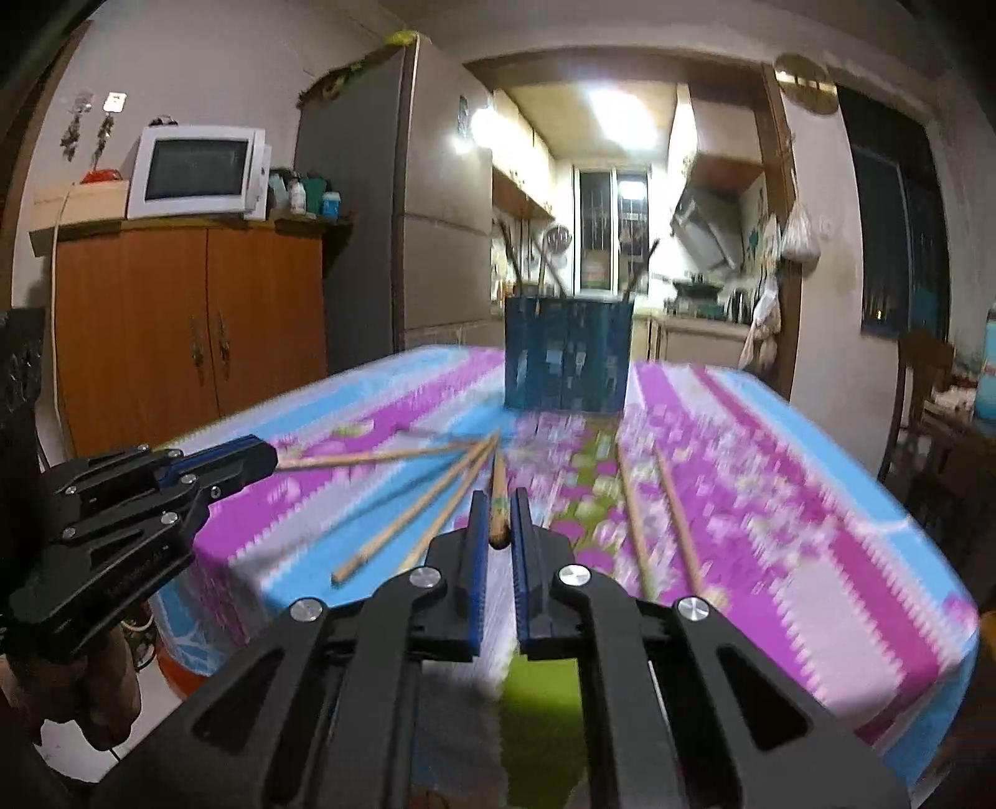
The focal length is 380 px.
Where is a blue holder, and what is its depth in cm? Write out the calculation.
Position in the image: (565, 346)
Edge pixels: (505, 352), (629, 357)
Size in the image = √((629 − 505)² + (357 − 352)²) = 124 px
Physical size ≈ 14.4 cm
Distance from the camera = focal length × physical size ÷ size in the image = 380 × 14.4 ÷ 124 = 44.1 cm
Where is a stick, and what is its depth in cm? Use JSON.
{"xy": [385, 534], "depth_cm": 21.8}
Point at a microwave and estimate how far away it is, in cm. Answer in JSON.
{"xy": [223, 172], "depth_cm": 60.0}
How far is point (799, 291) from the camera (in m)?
1.149
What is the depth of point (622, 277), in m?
3.520
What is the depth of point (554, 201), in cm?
330.4
